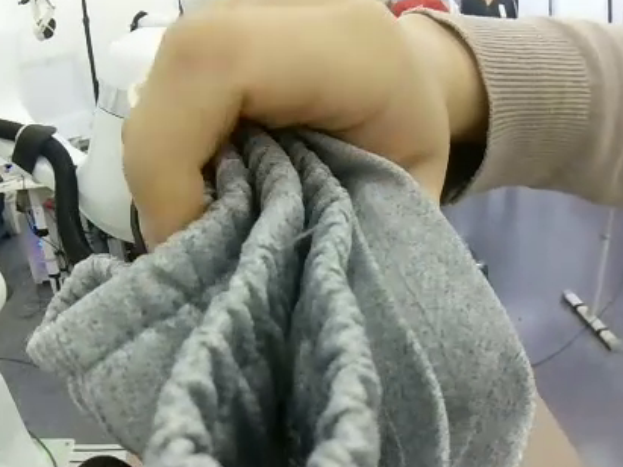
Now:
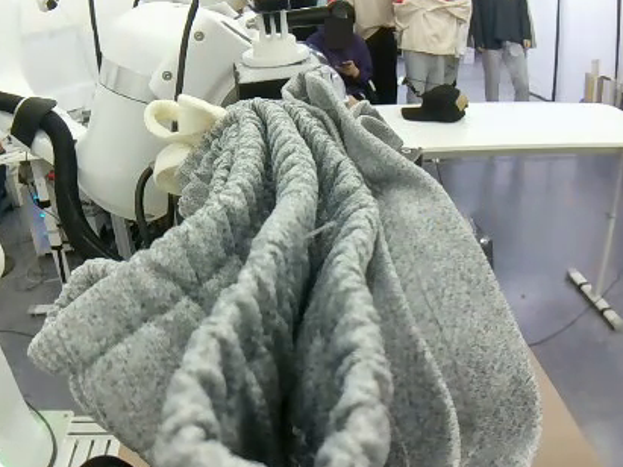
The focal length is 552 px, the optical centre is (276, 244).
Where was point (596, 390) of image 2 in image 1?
[593, 410]
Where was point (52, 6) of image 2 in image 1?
[48, 35]
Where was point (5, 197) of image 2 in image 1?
[2, 225]
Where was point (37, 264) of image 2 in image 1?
[34, 292]
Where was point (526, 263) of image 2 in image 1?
[522, 285]
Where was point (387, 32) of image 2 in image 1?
hidden
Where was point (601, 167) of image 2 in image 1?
hidden
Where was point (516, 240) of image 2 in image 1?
[511, 263]
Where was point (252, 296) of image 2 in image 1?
moved
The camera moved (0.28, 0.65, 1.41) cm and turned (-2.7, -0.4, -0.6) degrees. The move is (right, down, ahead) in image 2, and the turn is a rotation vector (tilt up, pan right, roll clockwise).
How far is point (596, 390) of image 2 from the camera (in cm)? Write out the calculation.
In image 1: (593, 410)
Lens distortion: too large to triangulate
Depth: about 174.6 cm
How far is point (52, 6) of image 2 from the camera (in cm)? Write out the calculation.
In image 1: (48, 35)
Lens distortion: too large to triangulate
Depth: about 215.9 cm
